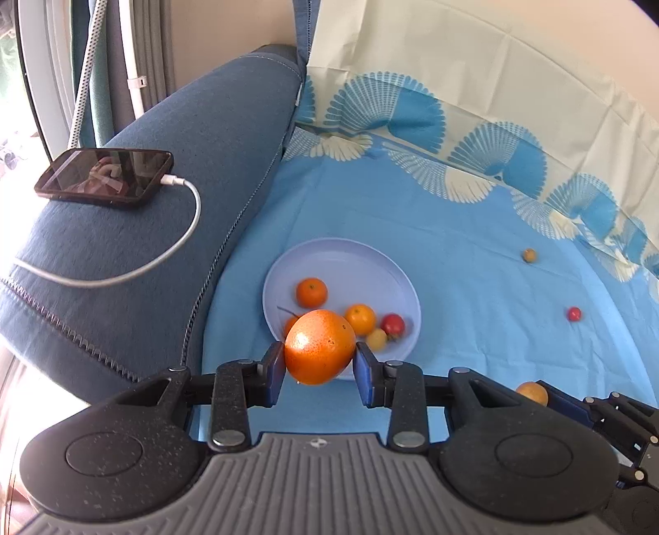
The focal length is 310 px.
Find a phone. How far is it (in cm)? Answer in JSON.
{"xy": [113, 177], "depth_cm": 23.0}
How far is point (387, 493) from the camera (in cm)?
4.5
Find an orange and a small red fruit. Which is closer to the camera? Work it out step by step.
Orange: at (319, 346), depth ≈ 13.2 cm
Small red fruit: at (392, 324), depth ≈ 36.4 cm
Comparison: 13.2 < 36.4
Answer: orange
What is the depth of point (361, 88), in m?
0.539
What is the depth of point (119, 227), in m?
0.222
